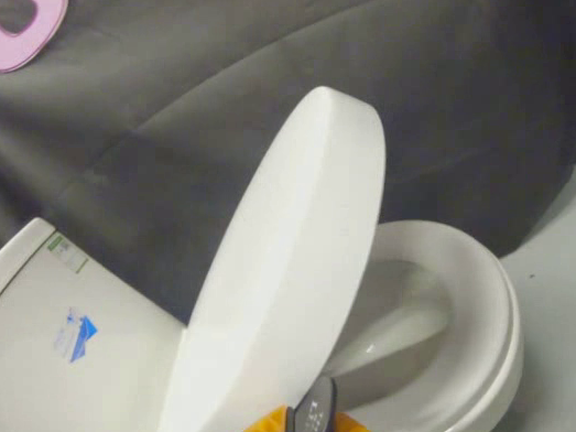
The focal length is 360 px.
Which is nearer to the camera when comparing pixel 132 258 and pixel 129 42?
pixel 129 42

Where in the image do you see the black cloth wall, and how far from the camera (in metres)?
(208, 86), 0.601 metres

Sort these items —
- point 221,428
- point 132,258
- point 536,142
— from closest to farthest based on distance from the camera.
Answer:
point 221,428 → point 536,142 → point 132,258

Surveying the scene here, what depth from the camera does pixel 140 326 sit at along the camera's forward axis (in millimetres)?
485

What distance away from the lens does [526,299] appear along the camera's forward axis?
0.563 meters

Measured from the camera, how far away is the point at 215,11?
0.534 m

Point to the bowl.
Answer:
(401, 323)

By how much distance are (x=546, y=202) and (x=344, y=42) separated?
1.965 feet

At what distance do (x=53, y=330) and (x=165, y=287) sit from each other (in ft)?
1.498

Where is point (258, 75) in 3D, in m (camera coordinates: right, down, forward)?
(-0.053, -0.284, 0.589)

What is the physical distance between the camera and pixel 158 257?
774 millimetres

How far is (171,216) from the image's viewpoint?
0.727 meters

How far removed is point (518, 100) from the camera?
1.865 feet

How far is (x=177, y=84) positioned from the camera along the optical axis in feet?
1.966

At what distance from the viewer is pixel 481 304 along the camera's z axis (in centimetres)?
27.8

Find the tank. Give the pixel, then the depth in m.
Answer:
[54,351], 0.337 m

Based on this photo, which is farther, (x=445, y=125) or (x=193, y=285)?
(x=193, y=285)

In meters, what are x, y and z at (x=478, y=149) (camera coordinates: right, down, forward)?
(0.361, -0.162, 0.622)

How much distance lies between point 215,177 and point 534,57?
69.2cm

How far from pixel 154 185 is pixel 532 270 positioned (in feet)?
2.622

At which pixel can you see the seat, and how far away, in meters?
(473, 351), 0.251 meters
